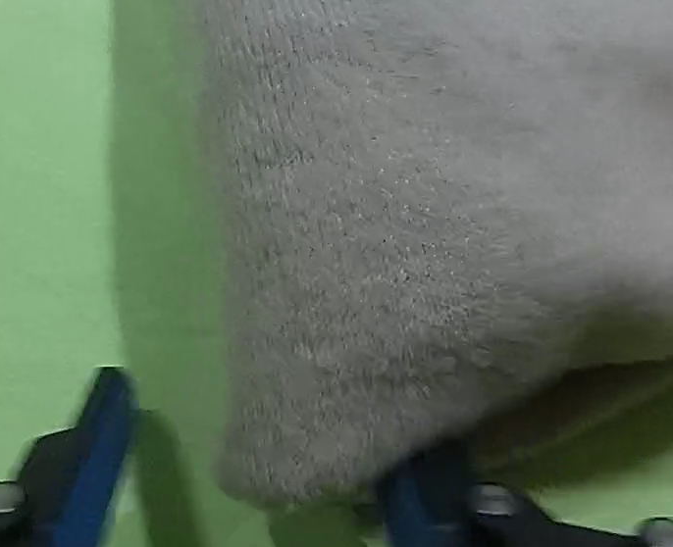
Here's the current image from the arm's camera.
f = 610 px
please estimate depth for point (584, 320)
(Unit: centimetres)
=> 10.1cm or so.
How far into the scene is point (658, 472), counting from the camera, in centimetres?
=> Point (658, 472) sits about 15.2cm away.
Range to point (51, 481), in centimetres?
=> It's 8.0cm away.
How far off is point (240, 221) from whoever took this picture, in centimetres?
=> 10.7cm.
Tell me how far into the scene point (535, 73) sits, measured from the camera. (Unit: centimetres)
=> I'd estimate 13.0cm.
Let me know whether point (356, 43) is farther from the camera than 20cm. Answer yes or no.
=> no
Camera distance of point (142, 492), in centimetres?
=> About 11.9cm.
